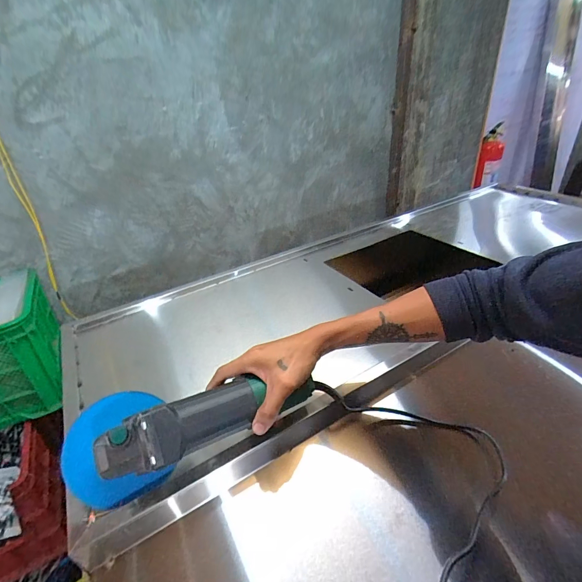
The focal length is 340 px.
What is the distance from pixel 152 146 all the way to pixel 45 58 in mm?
323

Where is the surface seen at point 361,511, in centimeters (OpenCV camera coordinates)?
(9.3, 28.9, 44.0)

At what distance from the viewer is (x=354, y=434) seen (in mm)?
505

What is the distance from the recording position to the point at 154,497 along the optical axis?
392 millimetres

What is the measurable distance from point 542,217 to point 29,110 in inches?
59.31

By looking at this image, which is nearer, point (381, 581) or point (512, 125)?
point (381, 581)

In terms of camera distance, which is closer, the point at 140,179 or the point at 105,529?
the point at 105,529

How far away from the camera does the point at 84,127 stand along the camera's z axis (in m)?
1.006

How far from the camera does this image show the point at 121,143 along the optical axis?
1075 millimetres

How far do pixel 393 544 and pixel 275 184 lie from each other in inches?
49.19

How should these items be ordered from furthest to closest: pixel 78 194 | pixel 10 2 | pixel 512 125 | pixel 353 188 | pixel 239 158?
pixel 512 125 > pixel 353 188 > pixel 239 158 > pixel 78 194 > pixel 10 2

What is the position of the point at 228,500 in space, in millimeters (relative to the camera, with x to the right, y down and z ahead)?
(-81, 272, 437)

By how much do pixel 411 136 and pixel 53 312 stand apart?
5.202 ft

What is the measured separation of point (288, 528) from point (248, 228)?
1156mm

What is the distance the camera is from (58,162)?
1011 millimetres

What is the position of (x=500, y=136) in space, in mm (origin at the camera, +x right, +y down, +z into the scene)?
(1158, -854, 1850)

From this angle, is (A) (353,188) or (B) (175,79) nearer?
(B) (175,79)

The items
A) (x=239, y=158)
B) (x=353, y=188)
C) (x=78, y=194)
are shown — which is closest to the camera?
(x=78, y=194)

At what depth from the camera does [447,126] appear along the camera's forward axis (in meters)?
1.554

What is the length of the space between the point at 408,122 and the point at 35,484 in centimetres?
183.1

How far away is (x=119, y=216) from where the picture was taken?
113.4 centimetres

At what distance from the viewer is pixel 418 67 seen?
4.588 feet

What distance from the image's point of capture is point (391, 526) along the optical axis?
43.5 cm
